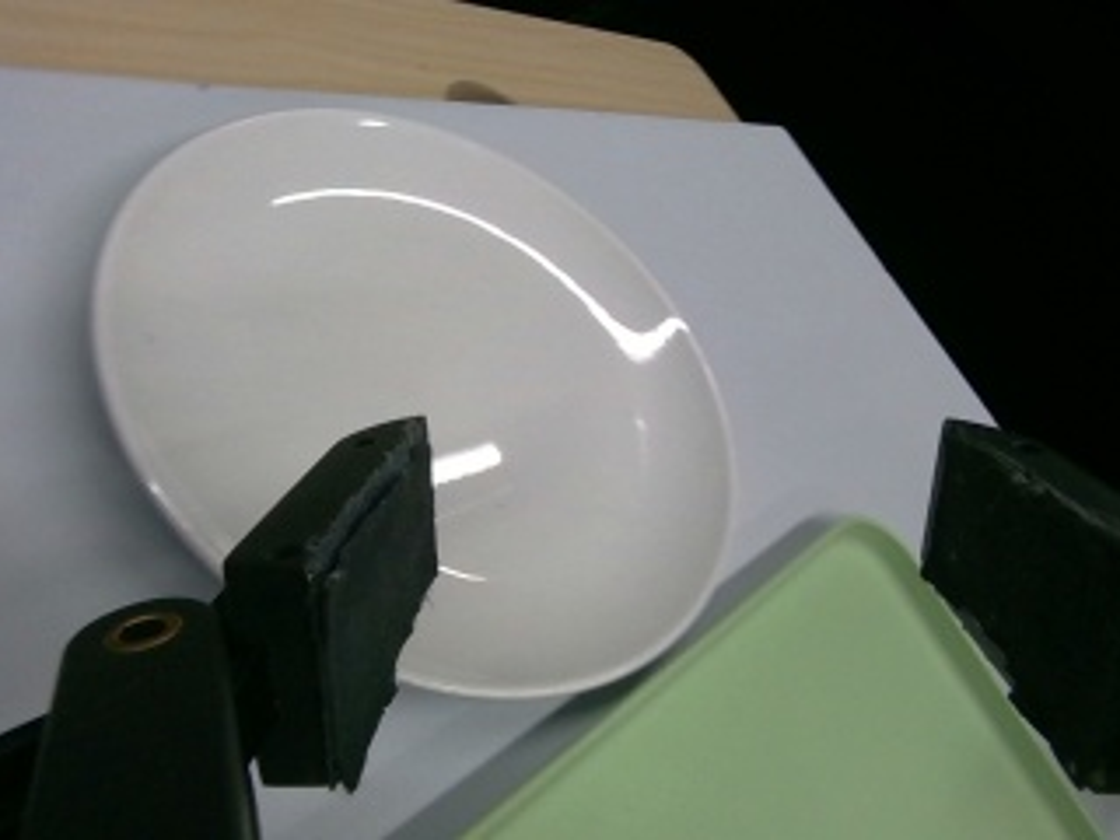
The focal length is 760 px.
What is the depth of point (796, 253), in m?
0.45
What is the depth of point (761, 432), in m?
0.34
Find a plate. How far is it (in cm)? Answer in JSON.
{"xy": [355, 278], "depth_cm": 24.3}
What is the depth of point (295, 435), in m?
0.20
